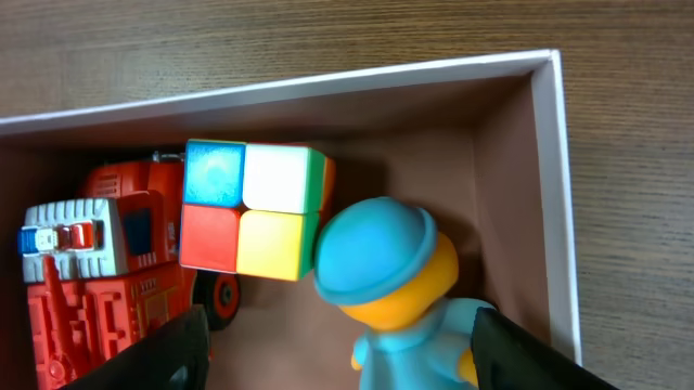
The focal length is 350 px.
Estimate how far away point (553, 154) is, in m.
0.083
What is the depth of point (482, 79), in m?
0.091
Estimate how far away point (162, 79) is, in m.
0.190
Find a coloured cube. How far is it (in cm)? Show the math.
Pixel: (278, 233)
Edge pixels: (238, 241), (311, 247)
Size in the image = √((311 − 238)² + (247 − 241)²) = 73 px
Real size ≈ 2.7 cm
Distance = focal length × real size ÷ size in the image = 350 × 2.7 ÷ 73 = 12.9 cm
